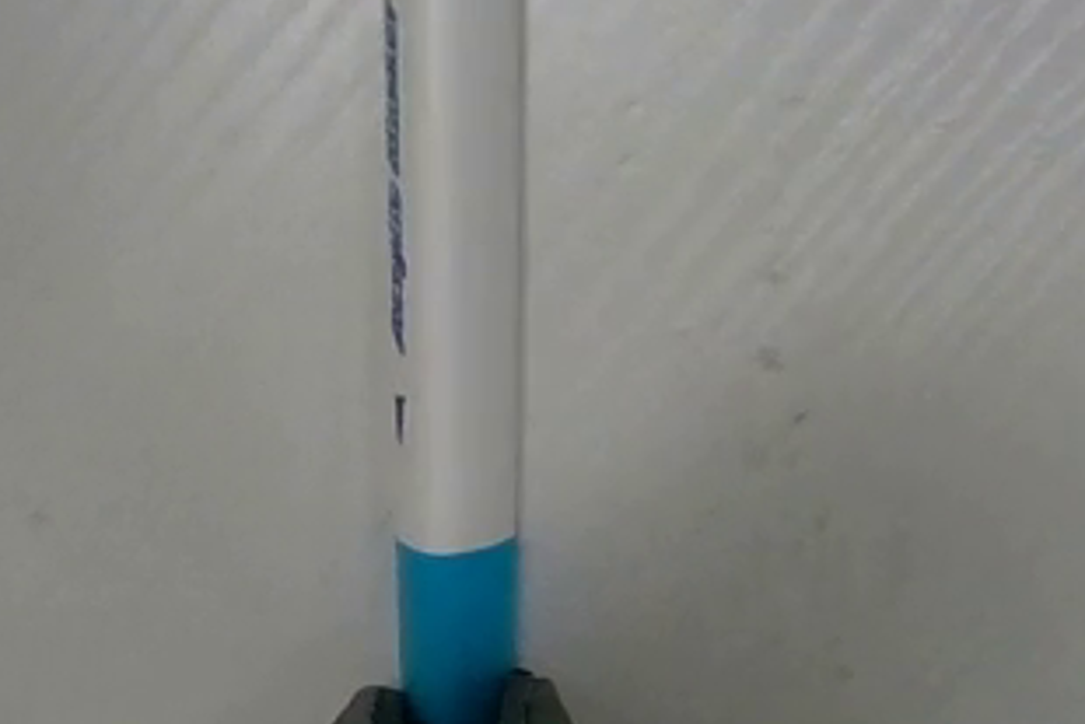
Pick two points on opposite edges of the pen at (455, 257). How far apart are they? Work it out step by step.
True size ≈ 1.4 cm
Edge pixels: (390, 257), (523, 257)
Apparent size = 523 − 390 = 133 px
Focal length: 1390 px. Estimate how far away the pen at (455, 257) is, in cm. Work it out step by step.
Depth = focal length × true size / apparent size = 1390 × 1.4 / 133 = 14.6 cm
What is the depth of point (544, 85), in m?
0.137
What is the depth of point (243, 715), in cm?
15.6
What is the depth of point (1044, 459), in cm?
14.1
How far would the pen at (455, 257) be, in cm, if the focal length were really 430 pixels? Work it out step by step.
Depth = focal length × true size / apparent size = 430 × 1.4 / 133 = 4.5 cm
